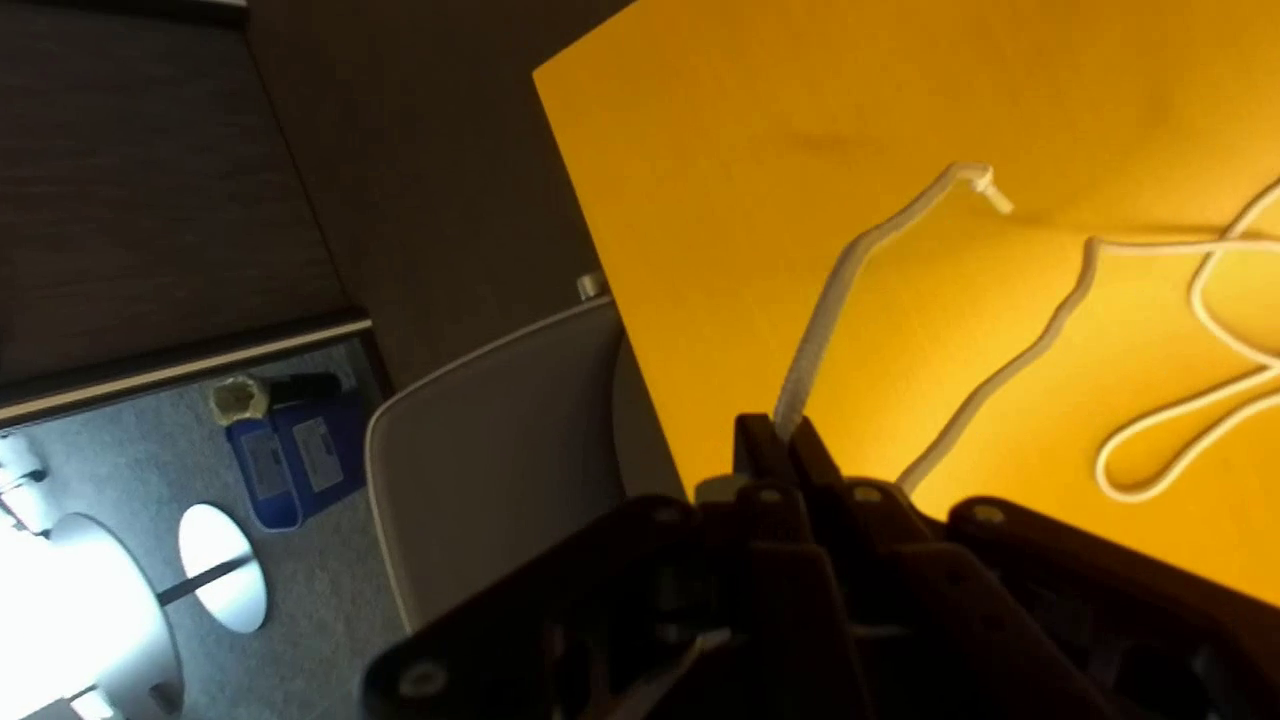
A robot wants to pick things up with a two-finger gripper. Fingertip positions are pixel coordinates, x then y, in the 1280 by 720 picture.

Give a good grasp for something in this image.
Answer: [[936, 408], [979, 439]]

